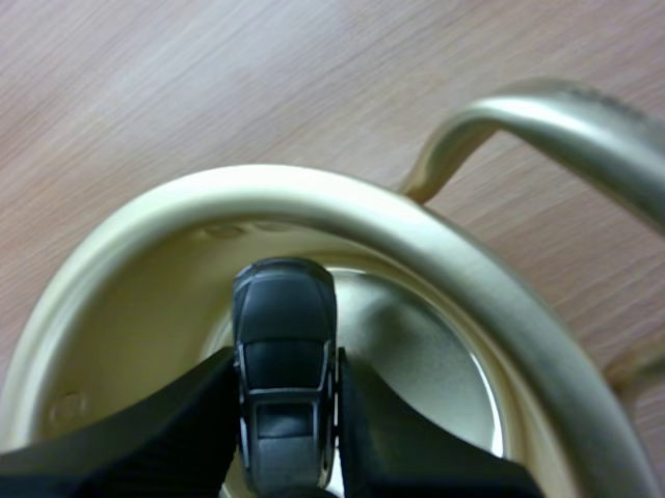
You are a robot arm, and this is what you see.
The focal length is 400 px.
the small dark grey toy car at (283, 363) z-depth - 9.8 cm
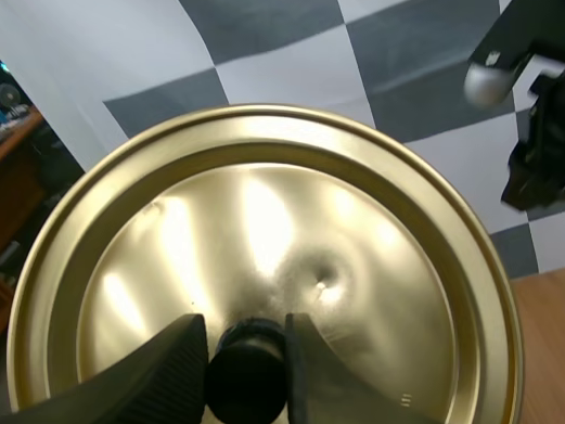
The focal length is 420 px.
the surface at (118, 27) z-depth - 47.3 cm
